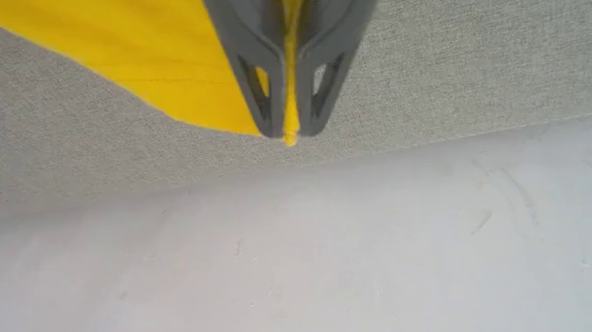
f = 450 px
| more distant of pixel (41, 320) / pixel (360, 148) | pixel (41, 320) |
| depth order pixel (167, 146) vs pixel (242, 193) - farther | pixel (242, 193) |
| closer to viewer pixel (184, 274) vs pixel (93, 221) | pixel (184, 274) |
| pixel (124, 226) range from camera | 0.518 m |
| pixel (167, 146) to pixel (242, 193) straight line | 0.160 m |
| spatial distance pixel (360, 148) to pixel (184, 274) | 0.220 m |
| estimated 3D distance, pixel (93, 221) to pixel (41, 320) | 0.135 m |
